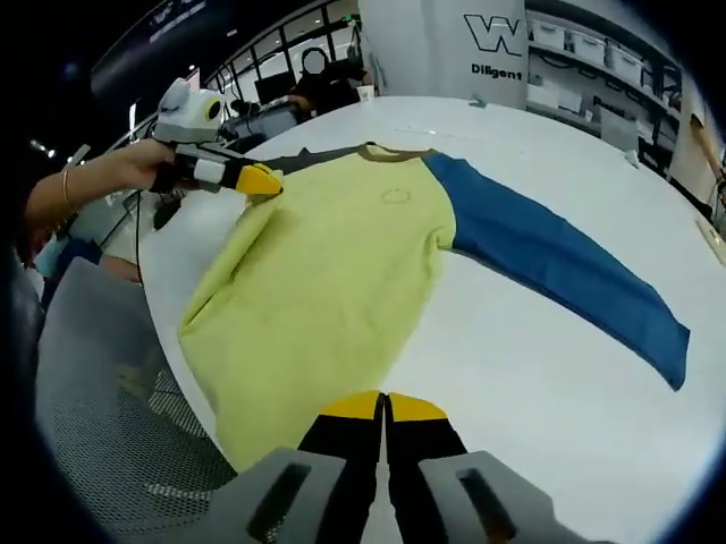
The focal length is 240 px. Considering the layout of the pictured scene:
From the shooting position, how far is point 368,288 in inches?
7.35

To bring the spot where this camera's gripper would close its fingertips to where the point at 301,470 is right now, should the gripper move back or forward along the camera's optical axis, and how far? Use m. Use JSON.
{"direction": "back", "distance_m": 0.078}

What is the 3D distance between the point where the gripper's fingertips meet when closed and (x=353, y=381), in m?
0.03

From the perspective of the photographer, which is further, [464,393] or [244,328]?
[244,328]

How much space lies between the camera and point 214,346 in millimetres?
172

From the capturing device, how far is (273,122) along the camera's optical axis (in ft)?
6.01

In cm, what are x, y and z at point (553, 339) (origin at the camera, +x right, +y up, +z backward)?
(12.9, -4.0, -13.8)

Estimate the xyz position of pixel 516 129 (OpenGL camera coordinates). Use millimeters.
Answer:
(360, 397, -441)

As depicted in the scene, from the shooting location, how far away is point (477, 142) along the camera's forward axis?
37.5 cm

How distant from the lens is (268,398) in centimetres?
14.0

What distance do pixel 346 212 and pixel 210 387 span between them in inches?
8.72

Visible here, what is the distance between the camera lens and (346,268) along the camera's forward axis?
0.20 meters

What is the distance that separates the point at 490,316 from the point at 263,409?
0.17m

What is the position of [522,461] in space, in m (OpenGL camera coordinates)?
(0.087, -0.106, -0.093)

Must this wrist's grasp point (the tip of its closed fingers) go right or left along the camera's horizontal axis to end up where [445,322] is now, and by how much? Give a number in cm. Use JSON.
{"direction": "right", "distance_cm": 3.7}

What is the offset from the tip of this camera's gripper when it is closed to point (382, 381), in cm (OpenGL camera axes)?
(-0.7, -0.6, -1.5)

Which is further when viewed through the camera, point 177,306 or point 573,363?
point 177,306

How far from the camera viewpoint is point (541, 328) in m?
0.14

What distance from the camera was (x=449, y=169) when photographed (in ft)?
0.94

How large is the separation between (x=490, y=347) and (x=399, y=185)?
0.716 ft

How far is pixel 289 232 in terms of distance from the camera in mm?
248

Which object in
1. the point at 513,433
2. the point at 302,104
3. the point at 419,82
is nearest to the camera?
the point at 513,433

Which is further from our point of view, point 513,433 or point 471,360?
point 471,360

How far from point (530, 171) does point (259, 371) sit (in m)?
0.43

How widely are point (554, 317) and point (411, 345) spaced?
0.12 m

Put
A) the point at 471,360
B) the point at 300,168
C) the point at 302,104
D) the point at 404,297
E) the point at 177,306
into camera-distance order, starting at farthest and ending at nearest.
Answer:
the point at 302,104, the point at 300,168, the point at 177,306, the point at 404,297, the point at 471,360

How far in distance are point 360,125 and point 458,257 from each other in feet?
1.75
